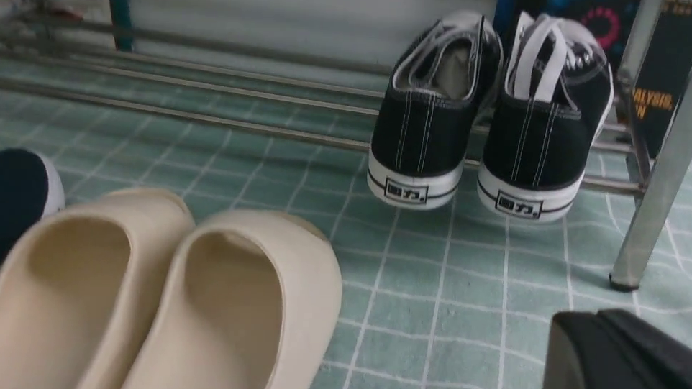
Question: I need to know which is nearer the camera, pixel [385, 167] or pixel [173, 0].
Answer: Pixel [385, 167]

Question: Tell me how far into the scene pixel [247, 316] sits, measured from the camera.
Answer: 16.9 inches

Question: Is pixel [78, 95] out past 50 inches from the camera?
Answer: No

Question: Tell me the distance between the camera and pixel [221, 173].
Answer: 23.6 inches

